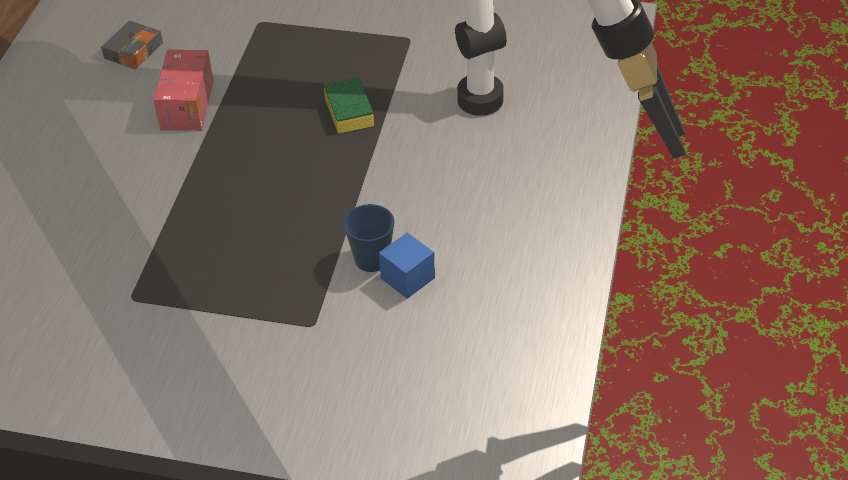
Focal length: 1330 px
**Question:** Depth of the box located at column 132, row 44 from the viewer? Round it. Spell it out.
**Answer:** Two hundred thirty-five centimetres.

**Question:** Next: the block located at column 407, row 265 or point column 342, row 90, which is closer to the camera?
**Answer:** The block located at column 407, row 265.

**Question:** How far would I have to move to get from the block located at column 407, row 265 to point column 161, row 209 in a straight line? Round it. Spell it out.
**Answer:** Forty-four centimetres.

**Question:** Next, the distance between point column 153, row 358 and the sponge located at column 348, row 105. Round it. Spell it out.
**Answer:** Fifty-six centimetres.

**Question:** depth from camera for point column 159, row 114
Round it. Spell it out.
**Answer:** Two hundred twenty-one centimetres.

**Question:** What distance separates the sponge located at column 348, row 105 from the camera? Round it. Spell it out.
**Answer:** Two hundred twenty-one centimetres.

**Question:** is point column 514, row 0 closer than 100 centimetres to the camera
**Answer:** No.

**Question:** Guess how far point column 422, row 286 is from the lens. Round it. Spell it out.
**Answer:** One hundred ninety-eight centimetres.

